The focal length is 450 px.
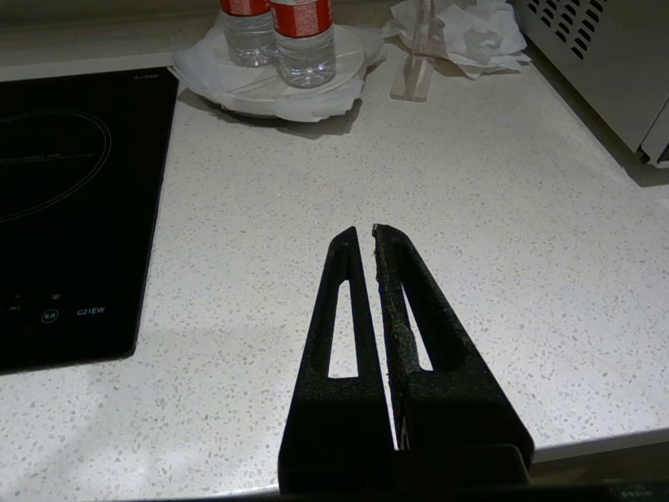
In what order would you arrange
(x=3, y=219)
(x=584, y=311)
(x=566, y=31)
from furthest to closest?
(x=566, y=31) → (x=3, y=219) → (x=584, y=311)

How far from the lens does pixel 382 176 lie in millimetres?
454

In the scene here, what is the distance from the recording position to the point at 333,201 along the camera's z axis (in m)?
0.43

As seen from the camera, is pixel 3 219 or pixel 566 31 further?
pixel 566 31

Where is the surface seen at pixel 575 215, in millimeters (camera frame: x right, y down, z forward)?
(223, -33, 415)

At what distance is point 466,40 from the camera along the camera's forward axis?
1.838 ft

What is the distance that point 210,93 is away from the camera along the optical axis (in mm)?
499

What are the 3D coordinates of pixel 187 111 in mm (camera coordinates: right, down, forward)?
(-176, -165, 536)

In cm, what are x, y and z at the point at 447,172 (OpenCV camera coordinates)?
(11.4, -7.9, 45.5)

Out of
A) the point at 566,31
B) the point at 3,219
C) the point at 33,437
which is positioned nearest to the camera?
the point at 33,437

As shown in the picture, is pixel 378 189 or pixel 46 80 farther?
pixel 46 80

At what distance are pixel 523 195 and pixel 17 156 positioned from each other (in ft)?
1.73

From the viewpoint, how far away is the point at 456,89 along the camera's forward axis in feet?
1.82

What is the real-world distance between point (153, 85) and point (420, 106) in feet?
1.09

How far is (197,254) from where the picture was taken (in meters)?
0.39

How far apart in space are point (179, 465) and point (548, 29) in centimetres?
59.6

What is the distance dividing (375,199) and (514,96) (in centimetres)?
25.0

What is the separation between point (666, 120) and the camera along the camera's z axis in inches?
15.60

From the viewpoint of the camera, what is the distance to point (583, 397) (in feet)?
1.00

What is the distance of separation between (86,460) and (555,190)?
446 mm

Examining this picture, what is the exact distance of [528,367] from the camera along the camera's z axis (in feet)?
1.05

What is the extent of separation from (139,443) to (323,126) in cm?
36.4

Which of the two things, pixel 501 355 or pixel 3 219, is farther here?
pixel 3 219
